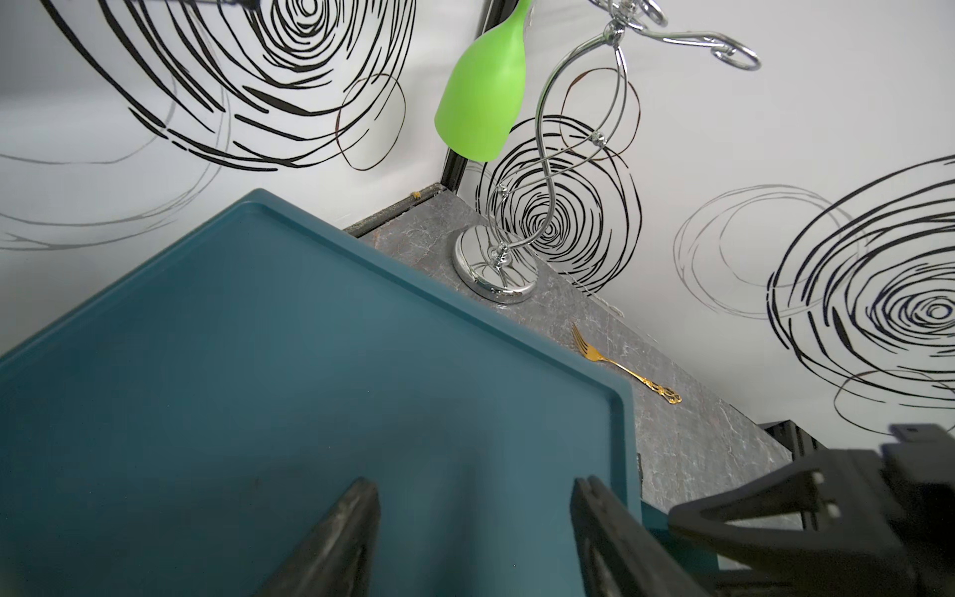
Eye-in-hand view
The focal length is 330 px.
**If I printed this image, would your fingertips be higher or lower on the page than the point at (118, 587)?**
In the image, the fingertips appear higher than the point at (118, 587).

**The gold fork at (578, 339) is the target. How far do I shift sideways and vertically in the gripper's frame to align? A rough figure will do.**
To center the gold fork at (578, 339) on the tool axis, the gripper moves 16 cm to the right and 19 cm down.

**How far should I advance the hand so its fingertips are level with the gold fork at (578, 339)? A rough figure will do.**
Estimated 37 cm.

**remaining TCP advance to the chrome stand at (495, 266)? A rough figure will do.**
Estimated 42 cm.

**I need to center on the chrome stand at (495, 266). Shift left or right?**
It's right for the chrome stand at (495, 266).

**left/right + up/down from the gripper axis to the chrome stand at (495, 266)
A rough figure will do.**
Shift 3 cm to the right and 10 cm down.

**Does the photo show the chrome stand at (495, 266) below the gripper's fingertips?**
No.

